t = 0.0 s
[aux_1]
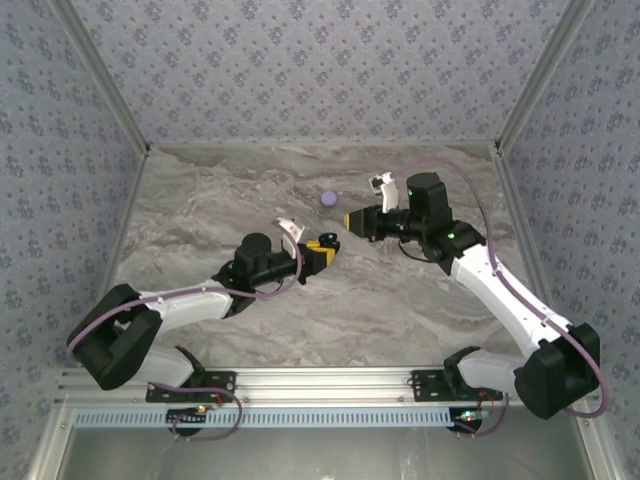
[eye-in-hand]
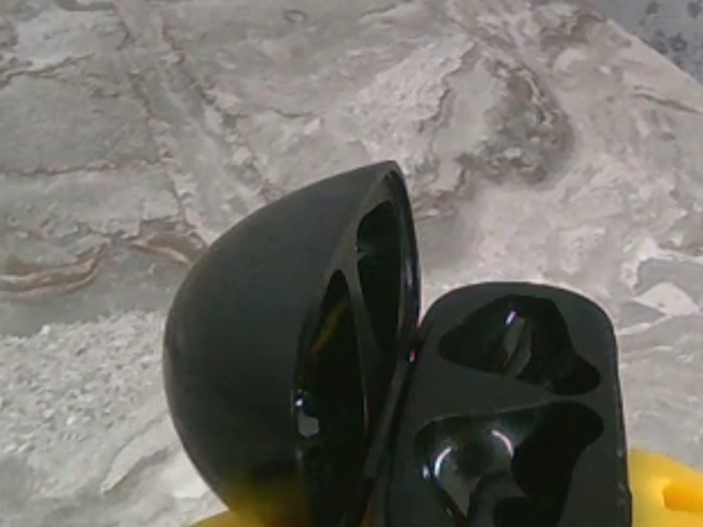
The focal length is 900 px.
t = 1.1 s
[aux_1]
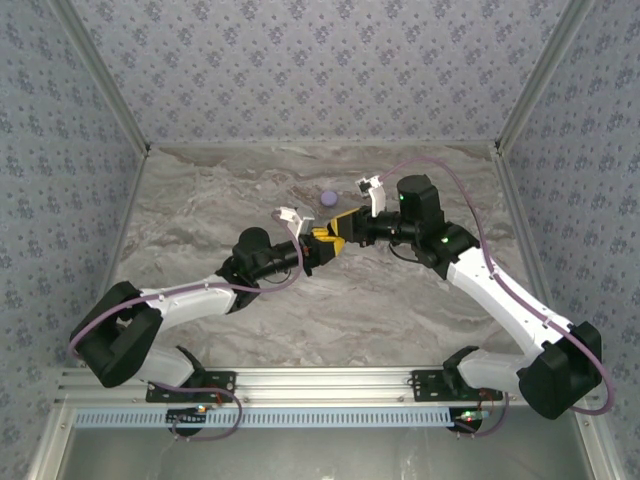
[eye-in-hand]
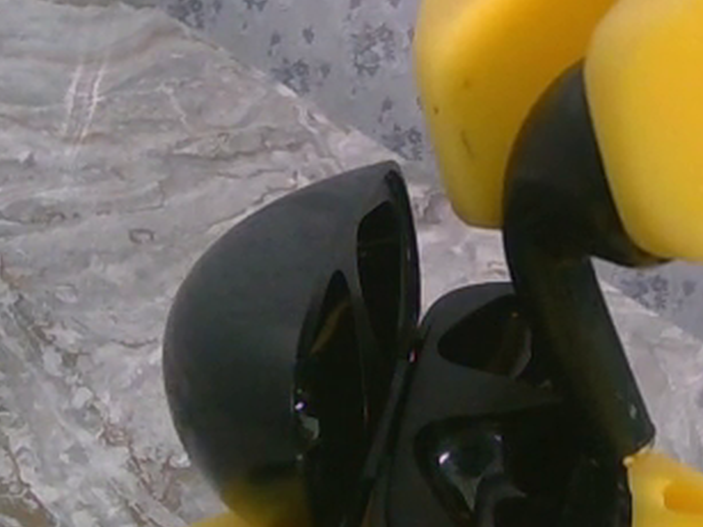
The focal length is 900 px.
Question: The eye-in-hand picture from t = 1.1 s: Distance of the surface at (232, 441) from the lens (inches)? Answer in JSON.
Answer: {"answer_in": 2.6}

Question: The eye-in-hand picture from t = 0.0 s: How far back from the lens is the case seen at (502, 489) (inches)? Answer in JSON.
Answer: {"answer_in": 3.1}

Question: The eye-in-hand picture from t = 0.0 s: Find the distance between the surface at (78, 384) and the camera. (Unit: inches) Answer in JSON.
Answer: {"answer_in": 11.3}

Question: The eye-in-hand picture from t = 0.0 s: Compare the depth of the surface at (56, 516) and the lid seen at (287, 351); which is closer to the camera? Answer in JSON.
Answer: {"answer": "lid seen at (287, 351)"}

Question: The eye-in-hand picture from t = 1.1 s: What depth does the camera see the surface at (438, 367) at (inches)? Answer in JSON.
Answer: {"answer_in": 3.4}

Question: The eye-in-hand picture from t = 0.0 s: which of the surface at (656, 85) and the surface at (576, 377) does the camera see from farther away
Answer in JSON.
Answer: {"answer": "surface at (656, 85)"}

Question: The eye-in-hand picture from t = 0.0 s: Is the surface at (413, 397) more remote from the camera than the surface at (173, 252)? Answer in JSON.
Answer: {"answer": false}

